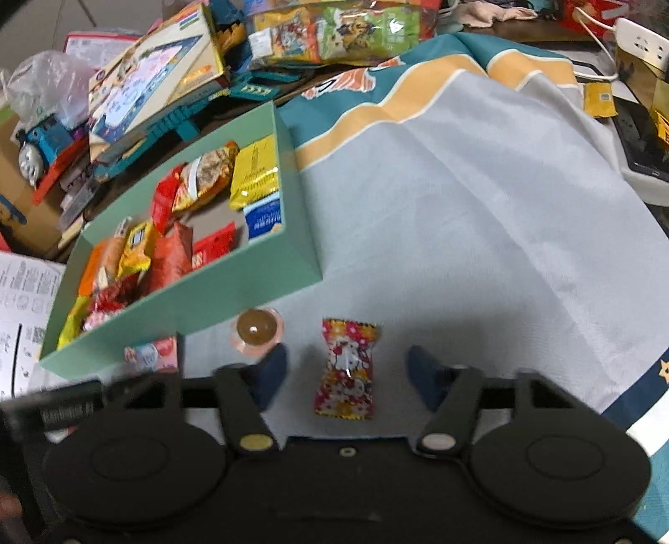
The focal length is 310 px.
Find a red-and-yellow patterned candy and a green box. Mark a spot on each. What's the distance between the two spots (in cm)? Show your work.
Red-and-yellow patterned candy: at (346, 370), depth ≈ 17.3 cm
Green box: at (234, 288), depth ≈ 21.1 cm
Difference in the image plane ≈ 9.1 cm
Depth difference = 21.1 - 17.3 = 3.8 cm
Distance = sqrt(difference in the image plane^2 + depth difference^2) = sqrt(9.1^2 + 3.8^2) = 9.9 cm
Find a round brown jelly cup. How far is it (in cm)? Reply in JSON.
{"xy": [255, 330], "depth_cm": 21.3}
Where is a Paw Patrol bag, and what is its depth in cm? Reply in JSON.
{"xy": [338, 29], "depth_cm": 35.4}
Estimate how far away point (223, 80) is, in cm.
42.2
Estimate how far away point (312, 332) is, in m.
0.21
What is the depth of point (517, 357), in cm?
15.2
